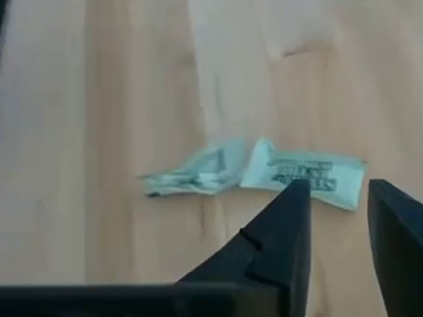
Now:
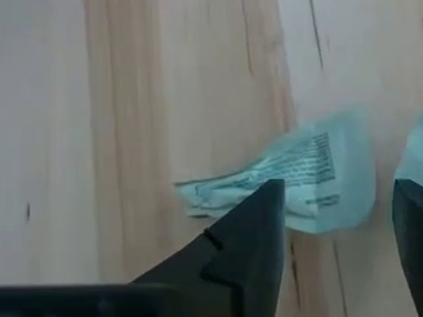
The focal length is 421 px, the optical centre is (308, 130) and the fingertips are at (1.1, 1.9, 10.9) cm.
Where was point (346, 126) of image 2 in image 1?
[232, 145]
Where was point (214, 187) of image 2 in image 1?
[162, 177]
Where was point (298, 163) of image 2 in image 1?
[207, 163]
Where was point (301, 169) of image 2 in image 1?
[209, 165]
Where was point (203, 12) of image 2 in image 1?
[158, 94]
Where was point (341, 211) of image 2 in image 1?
[227, 184]
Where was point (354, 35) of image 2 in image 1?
[240, 104]
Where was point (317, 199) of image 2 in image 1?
[217, 179]
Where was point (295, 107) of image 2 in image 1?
[207, 139]
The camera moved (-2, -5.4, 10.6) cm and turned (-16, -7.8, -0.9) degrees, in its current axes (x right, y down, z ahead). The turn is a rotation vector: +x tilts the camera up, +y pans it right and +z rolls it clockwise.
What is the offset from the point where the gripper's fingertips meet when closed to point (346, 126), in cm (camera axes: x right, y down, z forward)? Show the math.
In image 1: (232, 145)
Lens distortion: small
Corrected for the turn = (232, 145) rotated by (16, 7.8, 0.9) degrees = (290, 25)
Shift in y = 25 - 126 = -101 px
Pixels from centre = 25 - 130 = -105 px
Depth = (focal length · move down - pixels from centre · move ahead) / shift = (421 · (-5.4) - (-105) · 10.6) / (-101) = (-2273.4 - (-1113)) / (-101) = -1160.4 / (-101) = 11.5 cm
Right of the camera = (x - centre x) · depth / focal length = (346 - 308) · 11.5 / 421 = 1.0 cm
Down from the camera = (y - centre y) · depth / focal length = (126 - 130) · 11.5 / 421 = -0.1 cm
From the fingertips = (right, down, depth) - fingertips = (1.0, -0.1, 11.5) - (1.1, 1.9, 10.9) = (-0.1, -2.0, 0.6) cm
If I closed now, would that point be between the fingertips? maybe
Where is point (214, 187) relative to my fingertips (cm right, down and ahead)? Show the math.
In image 1: (162, 177)
Lens distortion: small
Corrected for the turn = (162, 177) rotated by (16, 7.8, 0.9) degrees = (223, 57)
Shift in y = 57 - 187 = -130 px
Pixels from centre = 57 - 130 = -73 px
Depth = (focal length · move down - pixels from centre · move ahead) / shift = (421 · (-5.4) - (-73) · 10.6) / (-130) = (-2273.4 - (-773.8)) / (-130) = -1499.6 / (-130) = 11.5 cm
Right of the camera = (x - centre x) · depth / focal length = (214 - 308) · 11.5 / 421 = -2.6 cm
Down from the camera = (y - centre y) · depth / focal length = (187 - 130) · 11.5 / 421 = 1.6 cm
From the fingertips = (right, down, depth) - fingertips = (-2.6, 1.6, 11.5) - (1.1, 1.9, 10.9) = (-3.7, -0.3, 0.6) cm
If I closed now, would that point be between the fingertips? maybe
